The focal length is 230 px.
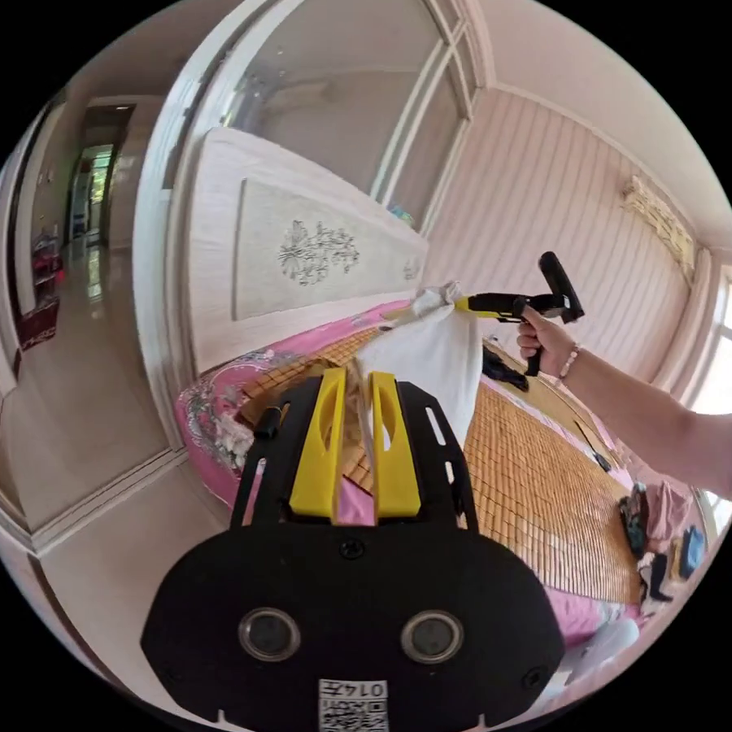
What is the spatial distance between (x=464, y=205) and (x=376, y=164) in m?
1.219

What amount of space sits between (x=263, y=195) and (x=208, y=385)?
20.06 inches

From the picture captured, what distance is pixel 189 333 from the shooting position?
47.9 cm

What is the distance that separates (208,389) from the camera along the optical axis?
0.489 metres

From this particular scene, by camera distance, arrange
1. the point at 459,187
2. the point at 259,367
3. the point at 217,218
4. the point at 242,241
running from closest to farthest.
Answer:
the point at 217,218, the point at 242,241, the point at 259,367, the point at 459,187

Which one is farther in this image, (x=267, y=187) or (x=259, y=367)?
(x=259, y=367)

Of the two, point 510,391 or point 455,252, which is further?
point 455,252

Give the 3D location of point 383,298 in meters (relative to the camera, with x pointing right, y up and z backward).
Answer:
(0.119, 0.452, -1.505)

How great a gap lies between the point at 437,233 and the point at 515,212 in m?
0.763

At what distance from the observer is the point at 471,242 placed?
1807 millimetres

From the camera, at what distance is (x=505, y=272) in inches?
69.44

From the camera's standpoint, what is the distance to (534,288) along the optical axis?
166.7 cm

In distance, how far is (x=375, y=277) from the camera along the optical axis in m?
1.250

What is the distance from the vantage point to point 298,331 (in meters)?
0.886

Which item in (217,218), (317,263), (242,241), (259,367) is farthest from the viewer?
(317,263)

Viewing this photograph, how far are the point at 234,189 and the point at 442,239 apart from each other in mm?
2008

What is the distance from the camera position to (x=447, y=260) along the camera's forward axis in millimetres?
1979

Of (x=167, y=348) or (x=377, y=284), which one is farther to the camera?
(x=377, y=284)

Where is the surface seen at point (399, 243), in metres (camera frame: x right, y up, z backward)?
(0.214, 0.766, -1.312)

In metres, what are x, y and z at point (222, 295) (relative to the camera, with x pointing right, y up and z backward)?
(-0.375, 0.186, -0.514)

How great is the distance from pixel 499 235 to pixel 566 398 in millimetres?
1608

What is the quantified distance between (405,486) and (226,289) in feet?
2.082

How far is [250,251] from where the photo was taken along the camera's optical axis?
52.2cm
